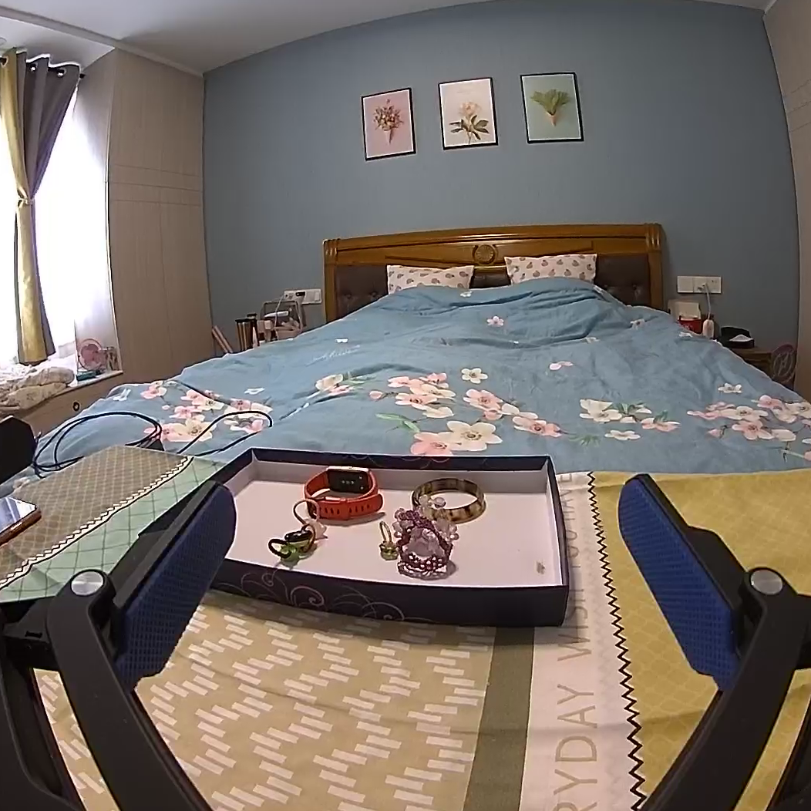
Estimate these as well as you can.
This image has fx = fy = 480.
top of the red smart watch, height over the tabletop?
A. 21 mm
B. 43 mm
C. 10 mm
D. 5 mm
A.
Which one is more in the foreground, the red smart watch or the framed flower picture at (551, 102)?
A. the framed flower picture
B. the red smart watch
B.
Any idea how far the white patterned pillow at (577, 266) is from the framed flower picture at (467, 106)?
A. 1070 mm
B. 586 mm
A.
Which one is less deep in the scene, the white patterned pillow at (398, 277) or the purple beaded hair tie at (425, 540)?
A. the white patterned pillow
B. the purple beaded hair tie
B.
